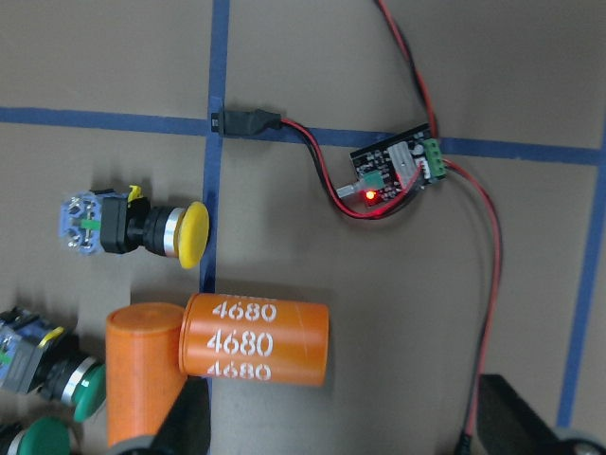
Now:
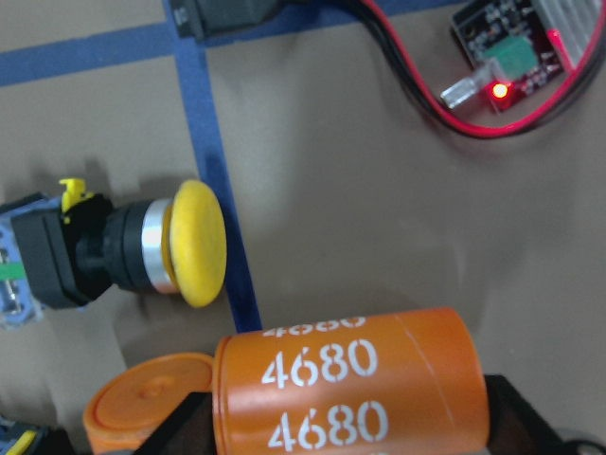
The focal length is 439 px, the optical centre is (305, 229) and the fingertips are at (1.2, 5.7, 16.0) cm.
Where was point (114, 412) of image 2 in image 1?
[123, 320]
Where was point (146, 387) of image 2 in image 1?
[143, 313]
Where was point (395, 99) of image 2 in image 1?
[316, 186]
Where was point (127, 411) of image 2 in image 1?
[131, 321]
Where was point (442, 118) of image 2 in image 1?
[335, 201]
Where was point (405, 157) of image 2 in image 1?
[315, 219]
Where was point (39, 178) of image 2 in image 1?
[114, 181]
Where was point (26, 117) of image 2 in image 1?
[117, 146]
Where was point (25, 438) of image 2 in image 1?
[57, 330]
